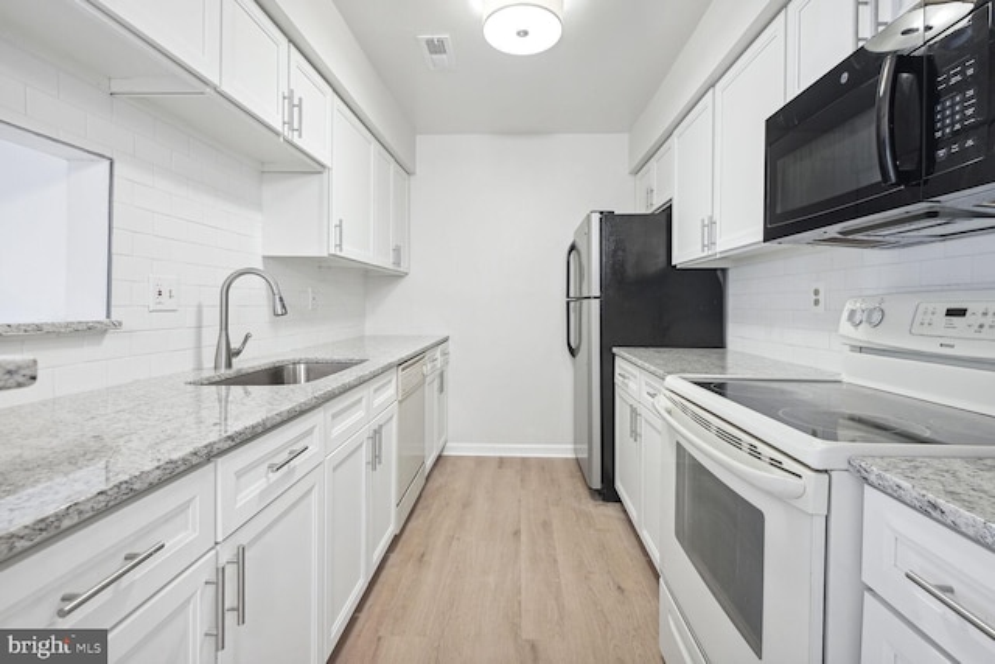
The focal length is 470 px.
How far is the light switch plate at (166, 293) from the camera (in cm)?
155.4
